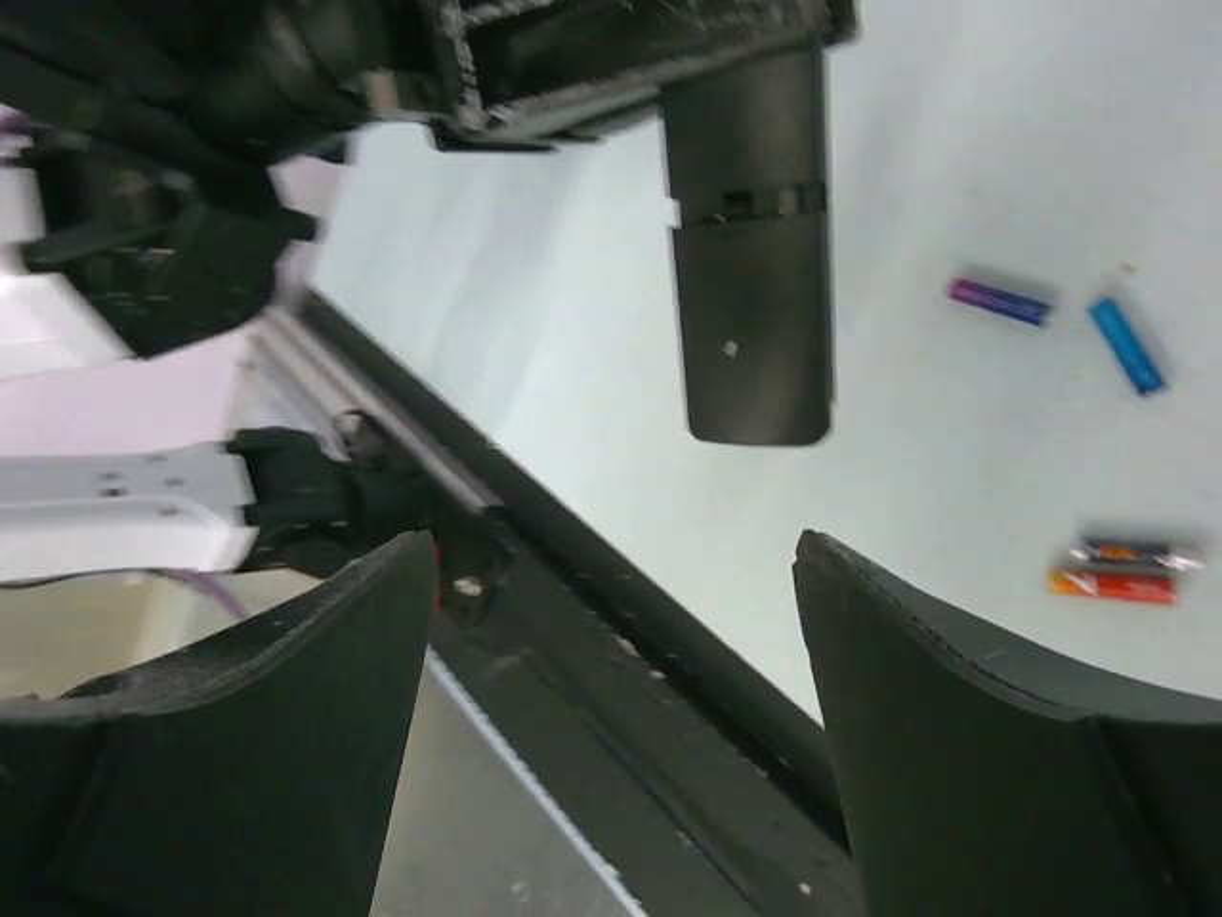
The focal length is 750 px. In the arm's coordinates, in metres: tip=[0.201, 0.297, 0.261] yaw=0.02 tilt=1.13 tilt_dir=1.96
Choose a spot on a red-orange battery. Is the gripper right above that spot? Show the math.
Red-orange battery: pixel (1131, 587)
Spot straight below the gripper: (944, 548)
Gap right in the picture ≈ 0.072 m
Gap up in the picture ≈ -0.015 m
Picture right, in the arm's axes = (cos(yaw), sin(yaw)) = (cos(0.02), sin(0.02)) = (1.000, 0.020)
Picture up, in the arm's axes = (-sin(yaw), cos(yaw)) = (-0.020, 1.000)
Move = gap right × picture right + gap up × picture up = 0.072 × (1.000, 0.020) + (-0.015) × (-0.020, 1.000) = (0.072, -0.014) m
New position = tip + move = (0.201, 0.297) + (0.072, -0.014) = (0.273, 0.283) m
Distance to move = √(0.072² + (-0.014)²) = 0.073 m
Lined up (within 0.02 m)? 0.073 ≥ 0.02, so no
